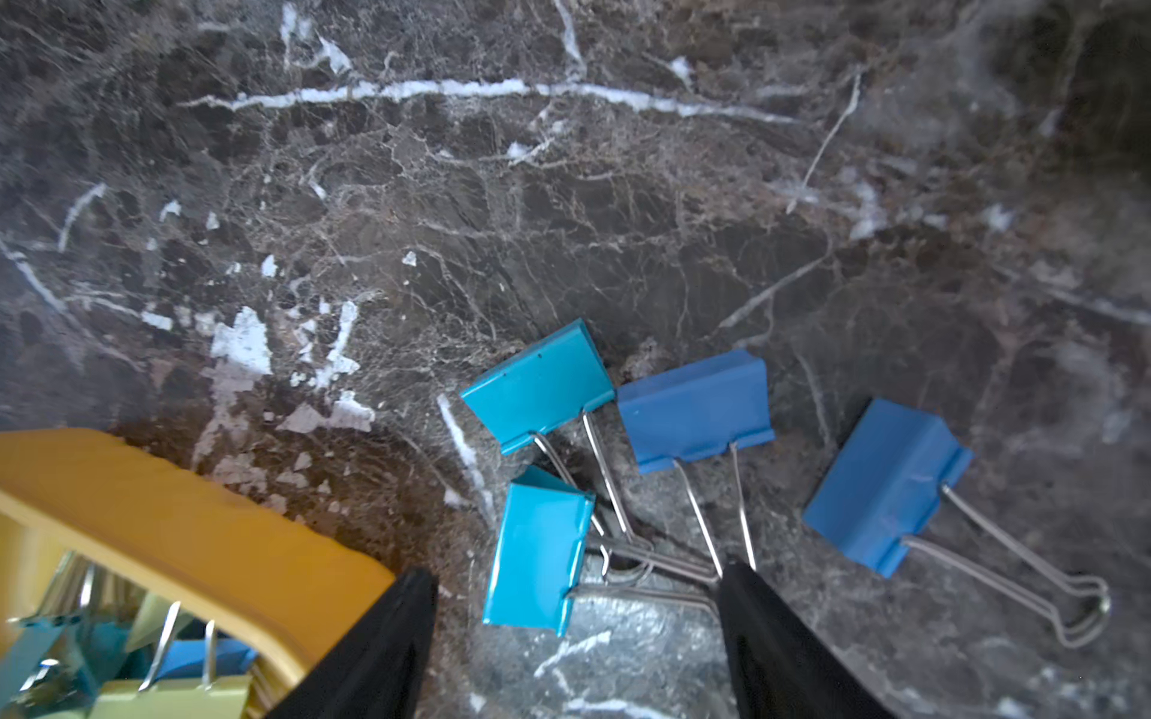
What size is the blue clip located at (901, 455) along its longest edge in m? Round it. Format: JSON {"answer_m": 0.05}
